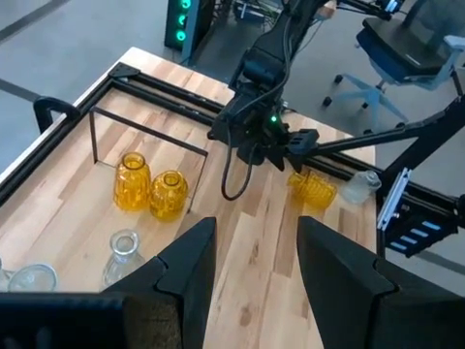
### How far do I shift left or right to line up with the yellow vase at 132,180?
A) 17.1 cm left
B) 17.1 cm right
A

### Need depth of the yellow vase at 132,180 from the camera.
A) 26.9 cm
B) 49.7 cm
B

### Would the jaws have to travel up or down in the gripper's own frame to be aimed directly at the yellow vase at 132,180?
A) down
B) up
A

